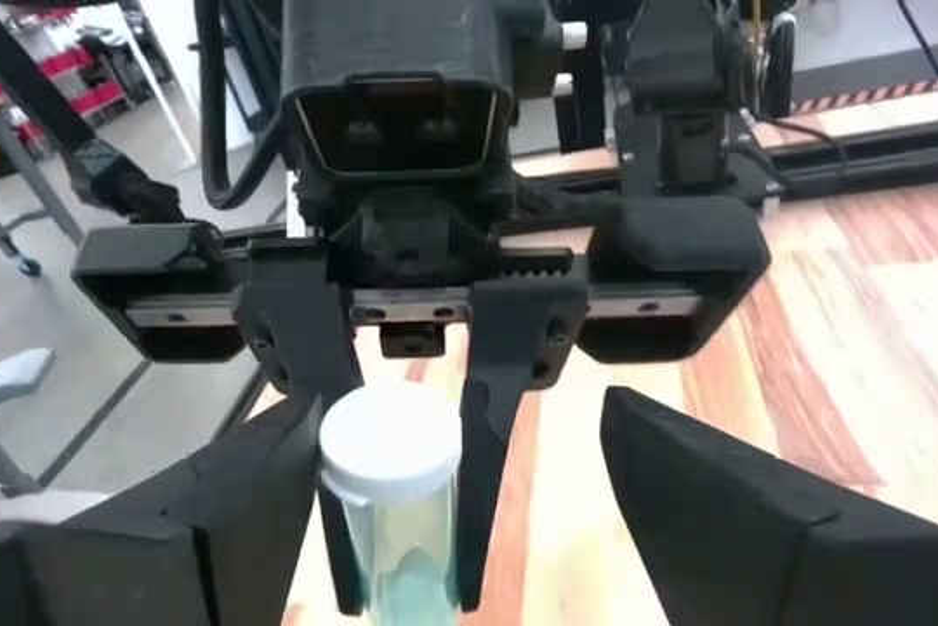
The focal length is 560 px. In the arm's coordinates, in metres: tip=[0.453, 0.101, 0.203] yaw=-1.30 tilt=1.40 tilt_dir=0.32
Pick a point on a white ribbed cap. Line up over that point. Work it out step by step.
White ribbed cap: pixel (391, 440)
Spot straight below the gripper: (466, 410)
Gap right in the picture: about -0.013 m
Gap up in the picture: about -0.010 m
Picture right, in the arm's axes = (cos(yaw), sin(yaw)) = (cos(-1.30), sin(-1.30)) = (0.267, -0.964)
Picture up, in the arm's axes = (-sin(yaw), cos(yaw)) = (0.964, 0.267)
Move = gap right * picture right + gap up * picture up = -0.013 * (0.267, -0.964) + (-0.010) * (0.964, 0.267) = (-0.013, 0.010) m
Goal = tip + move = (0.453, 0.101) + (-0.013, 0.010) = (0.440, 0.111) m
Length of the move = sqrt((-0.013)^2 + 0.010^2) = 0.016 m
Already lined up (within 0.02 m)? 0.016 < 0.02, so yes
